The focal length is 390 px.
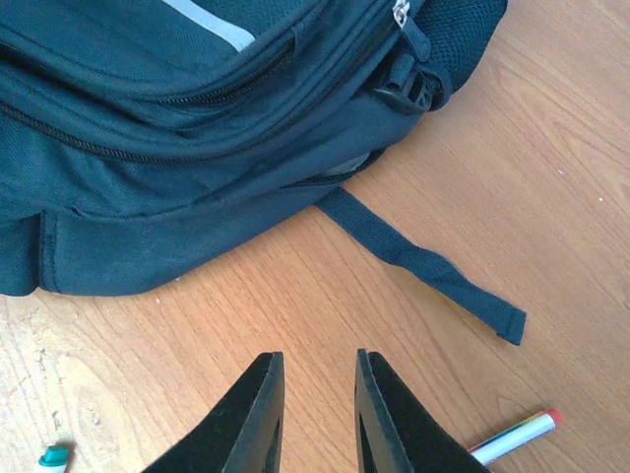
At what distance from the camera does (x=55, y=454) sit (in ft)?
0.619

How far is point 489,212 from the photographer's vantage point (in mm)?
274

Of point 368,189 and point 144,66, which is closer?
point 144,66

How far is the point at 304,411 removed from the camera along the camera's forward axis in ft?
0.715

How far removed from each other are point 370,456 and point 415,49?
0.683 ft

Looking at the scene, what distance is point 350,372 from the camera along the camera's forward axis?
0.748 ft

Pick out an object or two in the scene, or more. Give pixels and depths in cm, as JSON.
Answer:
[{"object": "white red-tipped pen", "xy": [512, 436], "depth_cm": 22.2}, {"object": "wooden table", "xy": [149, 374], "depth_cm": 21.3}]

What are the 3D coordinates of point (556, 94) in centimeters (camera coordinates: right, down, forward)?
(20.0, -11.8, 31.7)

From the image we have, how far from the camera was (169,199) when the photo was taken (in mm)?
179

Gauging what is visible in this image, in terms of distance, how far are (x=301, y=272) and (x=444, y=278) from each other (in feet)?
0.300

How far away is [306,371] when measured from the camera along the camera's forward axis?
22.5 cm

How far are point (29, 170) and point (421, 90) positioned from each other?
0.202m

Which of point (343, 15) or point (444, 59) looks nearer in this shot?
point (343, 15)

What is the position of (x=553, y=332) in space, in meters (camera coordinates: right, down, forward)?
(0.158, 0.064, 0.253)

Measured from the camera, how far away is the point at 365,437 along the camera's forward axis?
0.267 feet

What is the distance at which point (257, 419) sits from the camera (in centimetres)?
6.3

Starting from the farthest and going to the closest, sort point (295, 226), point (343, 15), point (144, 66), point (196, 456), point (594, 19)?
point (594, 19), point (295, 226), point (343, 15), point (144, 66), point (196, 456)

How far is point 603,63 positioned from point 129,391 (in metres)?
0.445
